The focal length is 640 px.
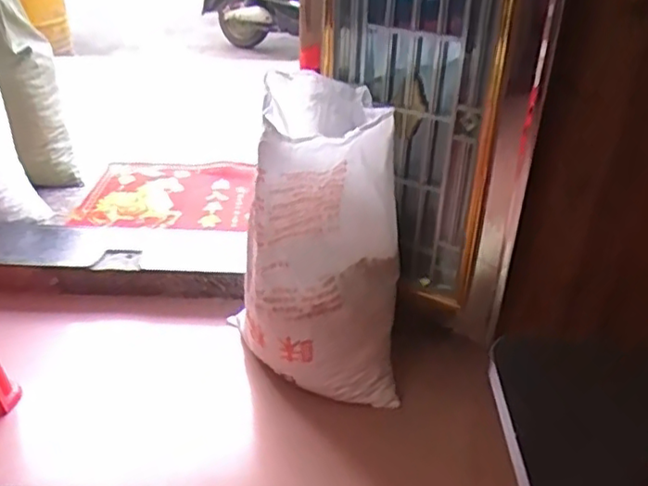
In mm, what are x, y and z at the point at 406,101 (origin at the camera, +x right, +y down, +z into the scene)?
(162, -278, 1253)

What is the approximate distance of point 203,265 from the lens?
64.20 inches

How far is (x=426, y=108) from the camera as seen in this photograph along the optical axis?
1264mm

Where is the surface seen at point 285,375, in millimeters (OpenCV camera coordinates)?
(-81, 281, 1356)

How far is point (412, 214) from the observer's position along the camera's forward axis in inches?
54.96

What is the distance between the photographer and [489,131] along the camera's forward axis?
1.212m

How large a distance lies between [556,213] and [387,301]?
0.387 meters

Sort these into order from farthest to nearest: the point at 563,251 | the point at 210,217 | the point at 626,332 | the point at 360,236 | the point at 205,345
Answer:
the point at 210,217
the point at 205,345
the point at 626,332
the point at 563,251
the point at 360,236

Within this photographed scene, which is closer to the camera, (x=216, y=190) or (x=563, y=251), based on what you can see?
(x=563, y=251)

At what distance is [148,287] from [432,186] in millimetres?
793

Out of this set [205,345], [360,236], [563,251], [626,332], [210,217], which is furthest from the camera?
[210,217]

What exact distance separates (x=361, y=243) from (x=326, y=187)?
171mm

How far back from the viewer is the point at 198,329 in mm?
1676

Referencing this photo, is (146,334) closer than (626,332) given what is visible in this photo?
No

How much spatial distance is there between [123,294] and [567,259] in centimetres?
109.3

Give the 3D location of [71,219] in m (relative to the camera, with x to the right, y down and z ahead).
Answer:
(-0.741, -0.069, 1.870)

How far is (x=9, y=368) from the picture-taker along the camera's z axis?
167.9 centimetres

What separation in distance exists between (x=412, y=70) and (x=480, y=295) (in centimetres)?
50.0

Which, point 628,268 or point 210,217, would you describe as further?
point 210,217

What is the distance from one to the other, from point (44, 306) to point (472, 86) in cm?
119.5

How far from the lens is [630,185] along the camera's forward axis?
4.231 ft

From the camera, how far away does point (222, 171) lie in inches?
88.14

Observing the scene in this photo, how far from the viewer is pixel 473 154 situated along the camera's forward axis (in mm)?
1257
